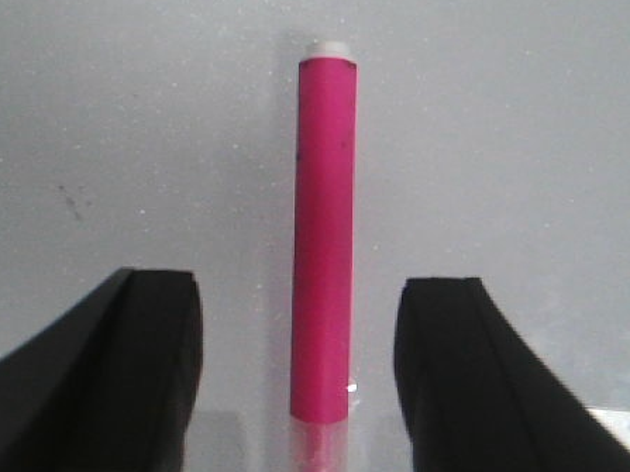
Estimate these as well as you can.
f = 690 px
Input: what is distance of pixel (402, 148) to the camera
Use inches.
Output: 7.4
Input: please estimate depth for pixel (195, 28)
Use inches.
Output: 7.3
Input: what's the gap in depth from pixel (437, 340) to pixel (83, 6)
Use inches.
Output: 3.4
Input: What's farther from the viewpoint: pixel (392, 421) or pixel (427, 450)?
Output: pixel (392, 421)
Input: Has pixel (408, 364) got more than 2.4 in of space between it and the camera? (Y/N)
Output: Y
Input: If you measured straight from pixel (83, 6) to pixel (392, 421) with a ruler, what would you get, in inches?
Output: 5.5
